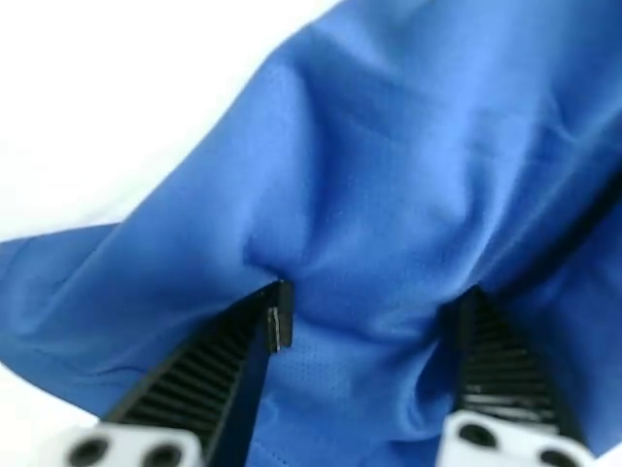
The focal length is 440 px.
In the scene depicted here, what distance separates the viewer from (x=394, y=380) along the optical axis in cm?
12.5

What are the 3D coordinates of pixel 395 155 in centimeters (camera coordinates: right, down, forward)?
(2.0, -1.6, 9.6)

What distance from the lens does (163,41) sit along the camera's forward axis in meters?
0.09

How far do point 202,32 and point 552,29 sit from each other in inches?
2.69

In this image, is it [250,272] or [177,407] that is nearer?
[177,407]

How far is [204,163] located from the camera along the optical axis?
97 mm

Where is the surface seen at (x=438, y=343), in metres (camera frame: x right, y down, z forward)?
(0.037, 0.031, 0.120)

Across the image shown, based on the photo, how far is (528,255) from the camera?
109 mm

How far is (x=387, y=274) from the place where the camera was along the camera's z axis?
0.359 ft

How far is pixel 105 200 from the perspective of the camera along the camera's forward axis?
108 mm

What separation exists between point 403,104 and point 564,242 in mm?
53

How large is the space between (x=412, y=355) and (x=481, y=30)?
8.2 cm

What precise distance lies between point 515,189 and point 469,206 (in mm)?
11

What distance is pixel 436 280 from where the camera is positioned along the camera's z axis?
0.11 metres

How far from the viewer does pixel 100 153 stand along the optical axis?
0.10 m

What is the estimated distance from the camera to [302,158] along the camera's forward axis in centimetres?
9.9

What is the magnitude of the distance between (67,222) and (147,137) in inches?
1.28

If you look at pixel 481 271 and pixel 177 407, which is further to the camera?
pixel 481 271

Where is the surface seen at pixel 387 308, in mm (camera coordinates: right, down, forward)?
(22, 21, 114)
